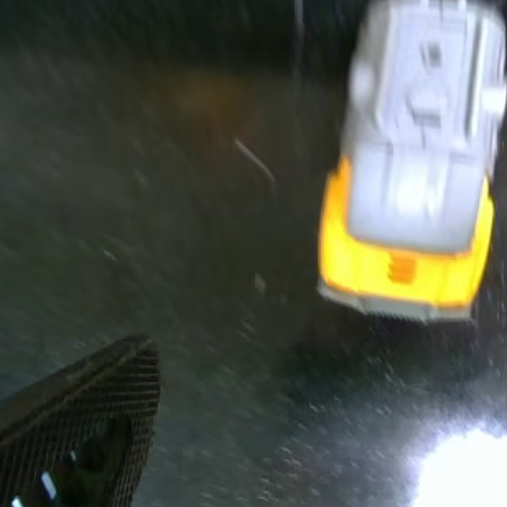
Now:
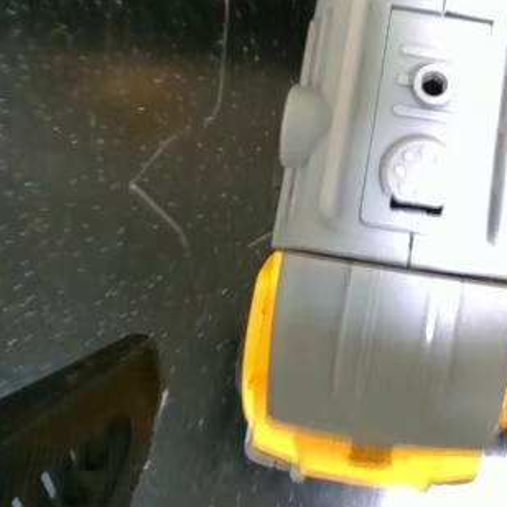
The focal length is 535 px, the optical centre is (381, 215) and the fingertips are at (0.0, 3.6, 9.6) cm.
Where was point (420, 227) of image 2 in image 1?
[429, 130]
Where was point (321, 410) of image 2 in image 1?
[376, 228]
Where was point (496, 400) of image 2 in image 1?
[468, 221]
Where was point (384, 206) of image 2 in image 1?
[409, 119]
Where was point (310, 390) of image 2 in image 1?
[369, 219]
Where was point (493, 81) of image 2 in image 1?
[466, 53]
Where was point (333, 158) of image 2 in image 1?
[381, 95]
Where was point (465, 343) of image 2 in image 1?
[451, 188]
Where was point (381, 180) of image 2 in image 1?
[407, 104]
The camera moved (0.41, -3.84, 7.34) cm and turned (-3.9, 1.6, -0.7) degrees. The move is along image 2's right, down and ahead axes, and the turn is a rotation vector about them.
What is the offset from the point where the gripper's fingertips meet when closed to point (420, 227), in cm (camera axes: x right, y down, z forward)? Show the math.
In image 1: (429, 130)
Lens distortion: small
With the camera's turn undone = (429, 130) rotated by (3.9, -1.6, 0.7) degrees = (416, 93)
Disparity in y = 93 - 227 = -134 px
Pixels from centre = 93 - 215 = -122 px
Depth = (focal length * move down - pixels from centre * move ahead) / disparity = (535 * (-3.84) - (-122) * 7.34) / (-134) = (-2054.4 - (-895.48)) / (-134) = -1158.92 / (-134) = 8.6 cm
Right of the camera = (x - centre x) * depth / focal length = (420 - 381) * 8.6 / 535 = 0.6 cm
Down from the camera = (y - centre y) * depth / focal length = (227 - 215) * 8.6 / 535 = 0.2 cm
From the fingertips = (right, down, depth) - fingertips = (0.6, 0.2, 8.6) - (0.0, 3.6, 9.6) = (0.6, -3.4, -1.0) cm
Between the fingers? no
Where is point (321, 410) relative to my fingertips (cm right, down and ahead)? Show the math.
In image 1: (376, 228)
Lens distortion: small
With the camera's turn undone = (376, 228) rotated by (3.9, -1.6, 0.7) degrees = (361, 191)
Disparity in y = 191 - 410 = -219 px
Pixels from centre = 191 - 215 = -24 px
Depth = (focal length * move down - pixels from centre * move ahead) / disparity = (535 * (-3.84) - (-24) * 7.34) / (-219) = (-2054.4 - (-176.16)) / (-219) = -1878.24 / (-219) = 8.6 cm
Right of the camera = (x - centre x) * depth / focal length = (321 - 381) * 8.6 / 535 = -1.0 cm
Down from the camera = (y - centre y) * depth / focal length = (410 - 215) * 8.6 / 535 = 3.1 cm
From the fingertips = (right, down, depth) - fingertips = (-1.0, 3.1, 8.6) - (0.0, 3.6, 9.6) = (-1.0, -0.5, -1.0) cm
Between the fingers? yes
